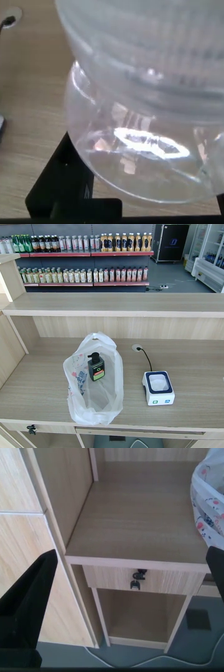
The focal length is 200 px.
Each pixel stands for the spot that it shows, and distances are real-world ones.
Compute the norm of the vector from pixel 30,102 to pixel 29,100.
0.4 centimeters
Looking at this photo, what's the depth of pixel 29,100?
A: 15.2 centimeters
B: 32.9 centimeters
B
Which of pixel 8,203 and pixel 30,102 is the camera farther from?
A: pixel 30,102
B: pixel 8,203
A
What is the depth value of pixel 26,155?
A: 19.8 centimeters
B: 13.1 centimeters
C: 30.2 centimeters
C
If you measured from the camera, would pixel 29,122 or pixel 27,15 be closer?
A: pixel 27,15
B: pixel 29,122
B
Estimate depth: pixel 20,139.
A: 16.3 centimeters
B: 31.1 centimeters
B
